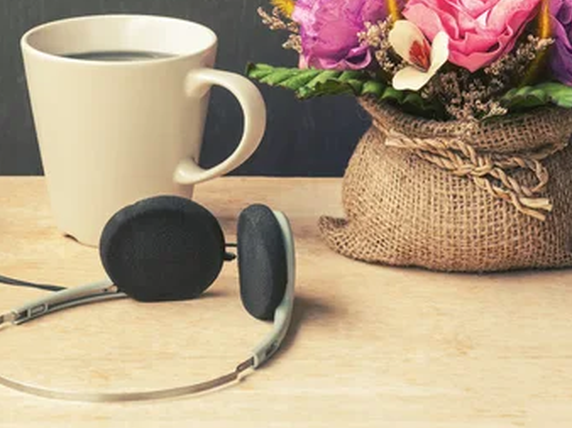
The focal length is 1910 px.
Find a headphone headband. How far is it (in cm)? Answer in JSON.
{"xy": [112, 293], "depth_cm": 83.4}
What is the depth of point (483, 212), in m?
0.841
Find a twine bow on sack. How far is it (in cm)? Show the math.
Position in the image: (486, 168)
Endpoints: (388, 134), (545, 186)
Span in the image = √((545 − 388)² + (186 − 134)²) = 165 px
Physical span ≈ 7.3 cm
Depth = focal length × physical span / span in the image = 1910 × 7.3 / 165 = 84.5 cm
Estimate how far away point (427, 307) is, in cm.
82.2
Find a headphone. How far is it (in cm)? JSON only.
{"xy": [175, 274], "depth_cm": 82.1}
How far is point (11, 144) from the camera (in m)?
1.089
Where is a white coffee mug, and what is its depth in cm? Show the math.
Position in the image: (126, 112)
Endpoints: (43, 161), (215, 56)
Span in the image = √((215 − 43)² + (161 − 56)²) = 202 px
Physical span ≈ 9.2 cm
Depth = focal length × physical span / span in the image = 1910 × 9.2 / 202 = 87.0 cm
